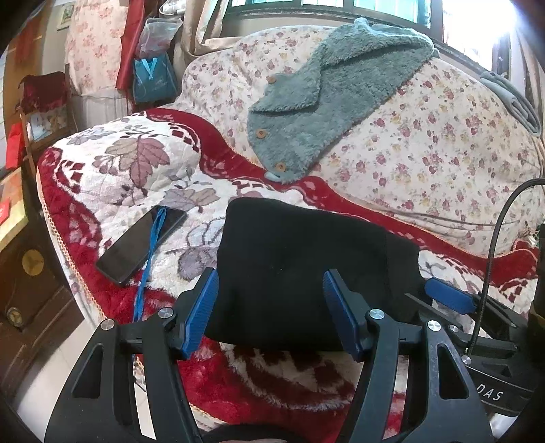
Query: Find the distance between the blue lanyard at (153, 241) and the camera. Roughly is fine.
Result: 257 millimeters
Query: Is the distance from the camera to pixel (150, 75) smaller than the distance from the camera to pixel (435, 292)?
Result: No
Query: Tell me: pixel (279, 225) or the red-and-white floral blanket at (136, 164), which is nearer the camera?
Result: Pixel (279, 225)
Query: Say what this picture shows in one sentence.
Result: My gripper is in front of a seat or bed covered in red-and-white floral fabric, with a dark folded garment, a grey-green fleecy garment and a dark phone-like object lying on it.
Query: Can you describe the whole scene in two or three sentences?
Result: A floral-patterned cover in red, white and grey is spread over a seat or bed below a window, and a black folded garment lies in the middle of it. A grey-green fleecy garment is draped over the back, and a dark phone-like object with a blue strap rests on the left. Two dark gripper fingers and a black camera-like device with a cable are in the foreground, and bags hang in the background at the upper left.
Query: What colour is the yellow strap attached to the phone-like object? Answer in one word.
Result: Blue.
